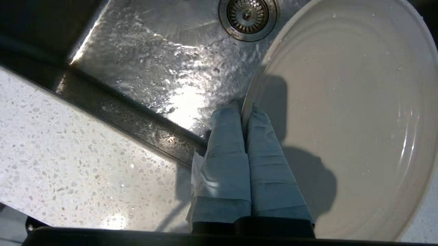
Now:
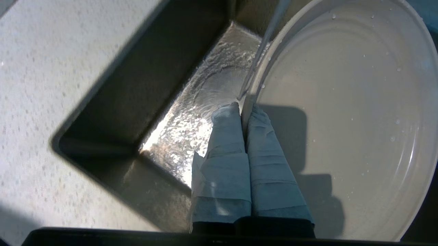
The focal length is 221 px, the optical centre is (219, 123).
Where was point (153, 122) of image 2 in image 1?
[79, 29]
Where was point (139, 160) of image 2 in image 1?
[68, 75]
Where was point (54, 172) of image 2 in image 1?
out of view
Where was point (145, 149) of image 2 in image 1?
[74, 62]
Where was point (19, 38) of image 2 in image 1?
out of view
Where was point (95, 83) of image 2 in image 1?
out of view
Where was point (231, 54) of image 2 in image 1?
out of view
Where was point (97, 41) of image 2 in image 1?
out of view
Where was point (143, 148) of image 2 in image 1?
[72, 61]
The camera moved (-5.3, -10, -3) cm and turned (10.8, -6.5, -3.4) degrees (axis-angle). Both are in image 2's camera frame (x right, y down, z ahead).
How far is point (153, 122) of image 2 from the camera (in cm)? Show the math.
In image 1: (79, 29)
Lens distortion: small
With the camera's turn undone = (79, 29) rotated by (-10.8, 6.5, 3.4) degrees = (123, 73)
Parallax in y = 73 - 122 = -49 px
Pixels from centre = 73 - 123 = -50 px
Depth = (focal length * move down - pixels from centre * move ahead) / parallax = (221 * (-10) - (-50) * (-3)) / (-49) = (-2210 - 150) / (-49) = -2360 / (-49) = 48.2 cm
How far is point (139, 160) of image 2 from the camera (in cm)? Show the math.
In image 1: (68, 75)
Lens distortion: small
With the camera's turn undone = (68, 75) rotated by (-10.8, 6.5, 3.4) degrees = (107, 112)
Parallax in y = 112 - 160 = -48 px
Pixels from centre = 112 - 123 = -11 px
Depth = (focal length * move down - pixels from centre * move ahead) / parallax = (221 * (-10) - (-11) * (-3)) / (-48) = (-2210 - 33) / (-48) = -2243 / (-48) = 46.7 cm
